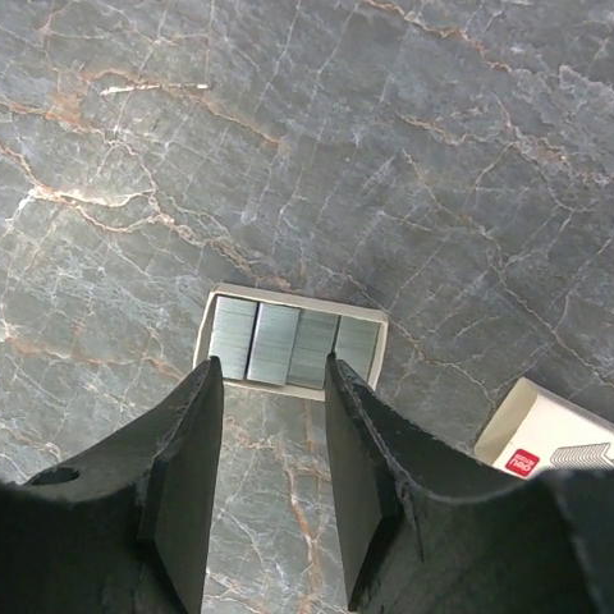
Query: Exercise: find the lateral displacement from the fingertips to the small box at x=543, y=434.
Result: right 84 mm
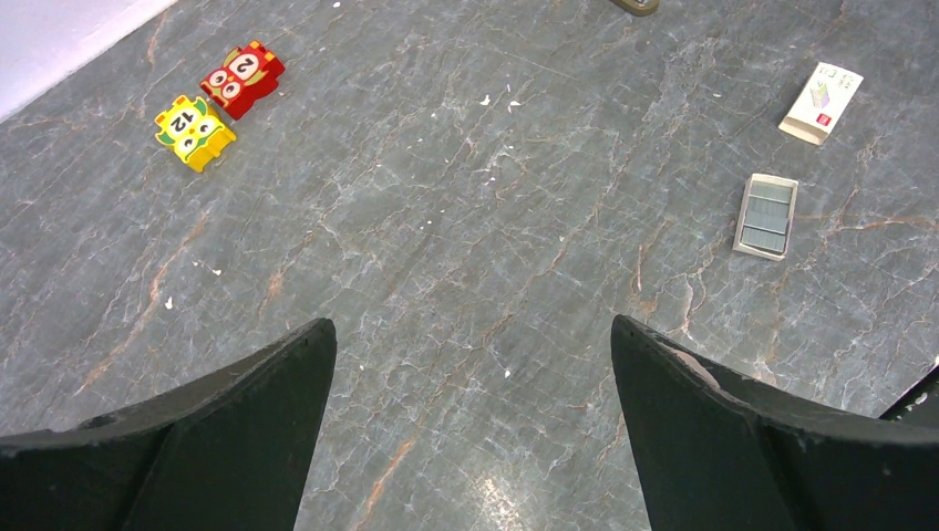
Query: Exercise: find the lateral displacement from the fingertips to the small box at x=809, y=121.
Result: right 237 mm
